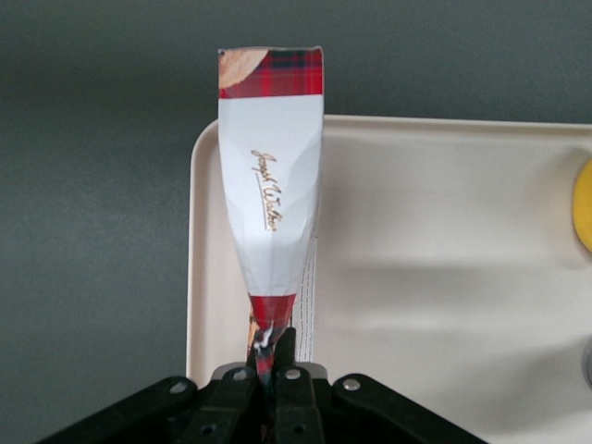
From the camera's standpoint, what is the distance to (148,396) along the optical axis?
104 mm

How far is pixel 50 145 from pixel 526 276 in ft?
1.134

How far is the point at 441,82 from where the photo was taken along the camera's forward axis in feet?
0.845

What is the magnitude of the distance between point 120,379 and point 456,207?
261mm

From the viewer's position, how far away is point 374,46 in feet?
0.842

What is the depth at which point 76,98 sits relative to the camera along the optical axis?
9.74 inches

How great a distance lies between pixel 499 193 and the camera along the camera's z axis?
0.255 meters

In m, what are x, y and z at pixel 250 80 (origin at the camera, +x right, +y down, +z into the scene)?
(-0.016, -0.049, 0.120)

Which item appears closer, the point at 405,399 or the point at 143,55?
the point at 405,399

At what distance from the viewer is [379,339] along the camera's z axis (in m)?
0.248

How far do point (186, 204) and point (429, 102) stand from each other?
0.615 ft

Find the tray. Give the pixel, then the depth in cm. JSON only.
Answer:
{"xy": [445, 277], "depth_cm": 25.1}

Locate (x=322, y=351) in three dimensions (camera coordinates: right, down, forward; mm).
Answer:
(16, 86, 246)

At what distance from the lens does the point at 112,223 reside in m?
0.245

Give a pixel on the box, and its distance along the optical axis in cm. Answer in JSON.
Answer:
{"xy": [272, 176], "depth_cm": 11.9}

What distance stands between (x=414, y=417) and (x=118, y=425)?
76 mm

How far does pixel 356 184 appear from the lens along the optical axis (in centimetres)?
25.1
